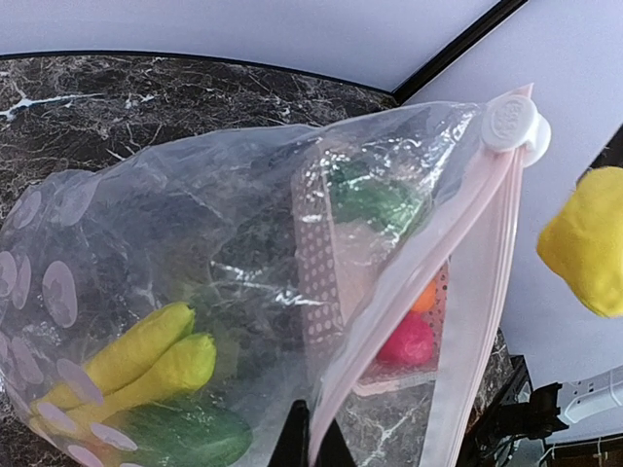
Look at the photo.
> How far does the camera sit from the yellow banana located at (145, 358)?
7.4 in
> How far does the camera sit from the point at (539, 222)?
23.3 in
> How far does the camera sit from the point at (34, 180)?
10.2 in
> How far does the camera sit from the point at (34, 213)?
10.2 in
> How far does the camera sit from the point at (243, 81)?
18.9 in
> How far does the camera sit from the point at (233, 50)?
19.5 in
